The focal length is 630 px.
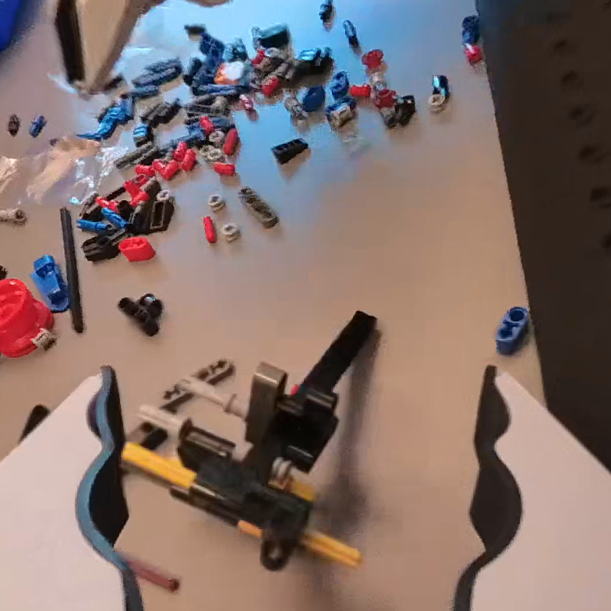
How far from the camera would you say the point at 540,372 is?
0.206 meters

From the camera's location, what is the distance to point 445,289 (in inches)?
9.48

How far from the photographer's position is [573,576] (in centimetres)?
7.5

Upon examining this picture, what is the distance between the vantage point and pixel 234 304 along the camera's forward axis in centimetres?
27.1

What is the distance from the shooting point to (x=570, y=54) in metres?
0.273

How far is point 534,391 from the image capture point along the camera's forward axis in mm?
201

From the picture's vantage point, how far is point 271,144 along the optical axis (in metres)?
0.337

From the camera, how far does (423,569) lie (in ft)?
0.566
